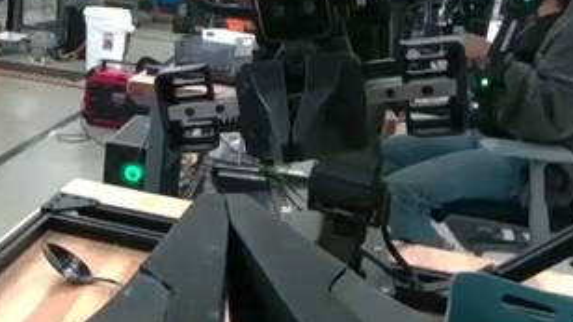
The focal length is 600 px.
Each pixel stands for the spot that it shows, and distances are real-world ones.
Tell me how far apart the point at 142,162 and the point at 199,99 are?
197.9cm

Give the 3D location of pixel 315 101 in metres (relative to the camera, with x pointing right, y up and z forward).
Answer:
(0.014, 0.032, 0.328)

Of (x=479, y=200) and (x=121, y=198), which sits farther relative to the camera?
(x=479, y=200)

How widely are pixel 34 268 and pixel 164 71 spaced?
1.272ft

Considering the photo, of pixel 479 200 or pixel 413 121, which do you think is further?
pixel 479 200

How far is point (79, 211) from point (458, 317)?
0.470m

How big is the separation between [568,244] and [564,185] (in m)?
1.344

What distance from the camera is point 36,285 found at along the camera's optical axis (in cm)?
62.2

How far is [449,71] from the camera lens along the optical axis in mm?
365

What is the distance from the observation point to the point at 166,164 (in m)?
2.014

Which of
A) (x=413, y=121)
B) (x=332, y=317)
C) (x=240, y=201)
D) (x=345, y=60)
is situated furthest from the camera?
(x=413, y=121)

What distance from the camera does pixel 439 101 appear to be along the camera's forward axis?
14.81 inches

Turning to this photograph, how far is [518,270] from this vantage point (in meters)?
0.710

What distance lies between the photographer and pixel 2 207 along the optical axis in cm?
265.1

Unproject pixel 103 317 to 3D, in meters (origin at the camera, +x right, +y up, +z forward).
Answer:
(-0.019, -0.016, 0.062)

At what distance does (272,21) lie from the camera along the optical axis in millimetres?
376

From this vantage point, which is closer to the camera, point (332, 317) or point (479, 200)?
point (332, 317)

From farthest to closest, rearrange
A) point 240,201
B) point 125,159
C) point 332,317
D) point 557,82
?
point 125,159
point 557,82
point 240,201
point 332,317

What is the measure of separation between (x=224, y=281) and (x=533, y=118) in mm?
1906

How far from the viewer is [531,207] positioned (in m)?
1.909

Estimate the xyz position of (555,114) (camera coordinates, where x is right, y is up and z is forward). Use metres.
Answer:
(0.735, 0.135, 1.841)

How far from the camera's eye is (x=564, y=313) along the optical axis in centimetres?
64.5

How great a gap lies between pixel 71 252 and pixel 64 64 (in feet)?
16.245
